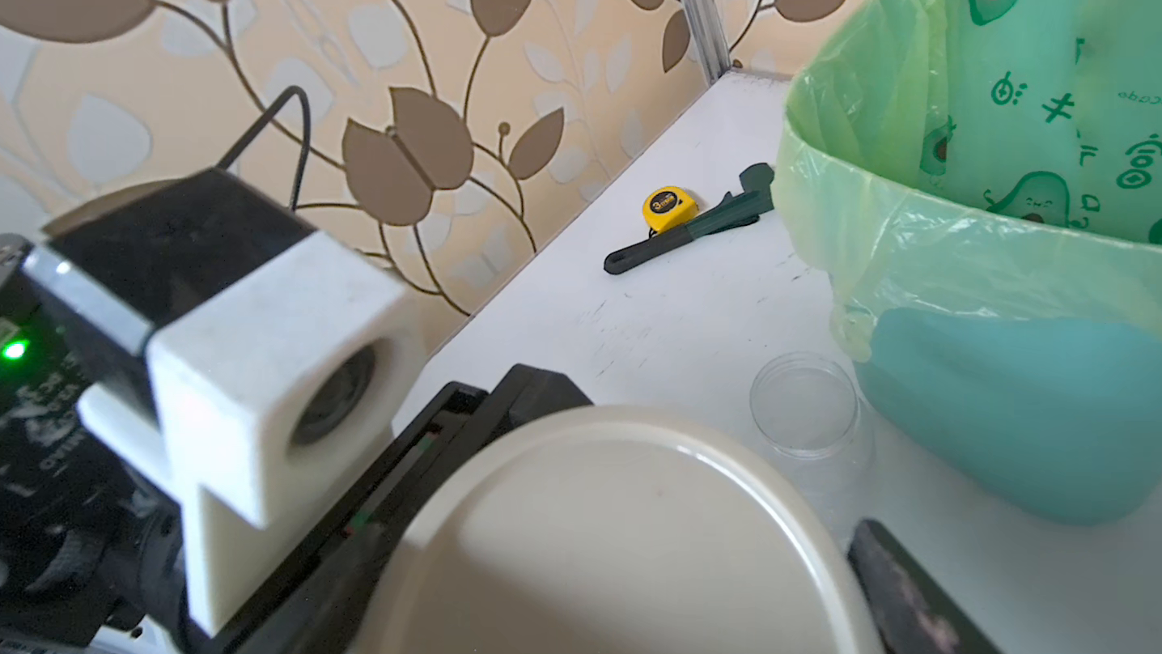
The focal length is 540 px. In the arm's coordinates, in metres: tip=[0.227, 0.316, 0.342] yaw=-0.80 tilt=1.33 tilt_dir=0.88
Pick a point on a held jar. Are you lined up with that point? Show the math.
Held jar: at (625, 599)
Going straight down, the gripper lands at: (616, 558)
Offset right in the image ≈ 0.002 m
Offset up in the image ≈ -0.006 m
Image right, in the arm's axes = (cos(yaw), sin(yaw)) = (cos(-0.80), sin(-0.80)) = (0.697, -0.717)
Image up, in the arm's axes = (-sin(yaw), cos(yaw)) = (0.717, 0.697)
Move = offset right × image right + offset up × image up = 0.002 × (0.697, -0.717) + (-0.006) × (0.717, 0.697) = (-0.003, -0.006) m
New position = tip + move = (0.227, 0.316) + (-0.003, -0.006) = (0.224, 0.310) m
Distance to move = √((-0.003)² + (-0.006)²) = 0.007 m
Lined up (within 0.02 m)? 0.007 < 0.02, so yes
